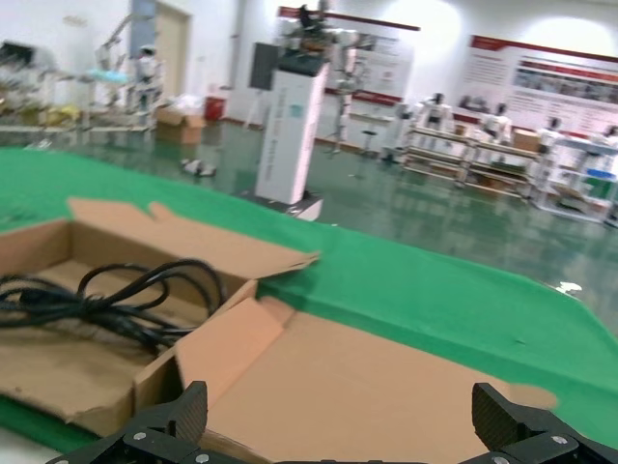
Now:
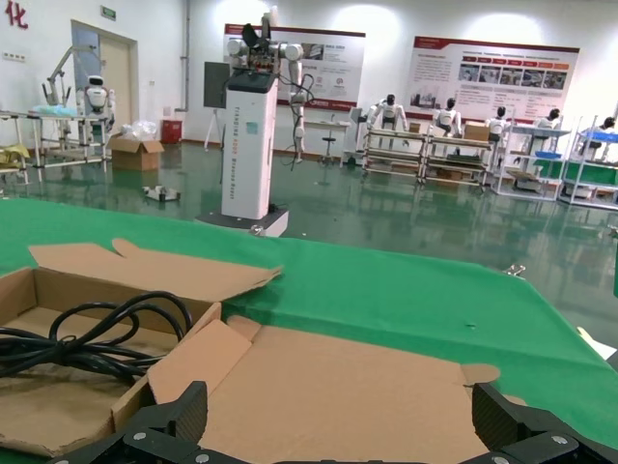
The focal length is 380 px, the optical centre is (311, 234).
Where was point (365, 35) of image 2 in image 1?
[420, 29]
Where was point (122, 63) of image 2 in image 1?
[175, 36]
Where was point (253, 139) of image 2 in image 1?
[296, 123]
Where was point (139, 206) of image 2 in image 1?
[176, 178]
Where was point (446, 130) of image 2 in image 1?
[493, 137]
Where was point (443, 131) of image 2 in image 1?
[490, 137]
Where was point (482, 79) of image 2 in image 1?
[539, 87]
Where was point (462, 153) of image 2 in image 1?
[506, 161]
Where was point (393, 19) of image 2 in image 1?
[452, 16]
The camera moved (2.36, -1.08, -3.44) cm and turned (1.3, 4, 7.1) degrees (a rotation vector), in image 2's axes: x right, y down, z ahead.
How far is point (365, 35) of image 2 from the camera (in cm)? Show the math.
Same point in image 1: (420, 29)
Lens distortion: small
Corrected for the turn = (420, 29) rotated by (-1.3, -4, -7.1) degrees = (366, 33)
Parallax in y = 33 - 35 = -2 px, too small to triangulate
Depth ~ 624.1 cm
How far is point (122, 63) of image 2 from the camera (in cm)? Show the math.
Same point in image 1: (175, 36)
Lens distortion: small
Corrected for the turn = (175, 36) rotated by (-1.3, -4, -7.1) degrees = (122, 61)
Parallax in y = 61 - 63 = -2 px, too small to triangulate
Depth ~ 604.6 cm
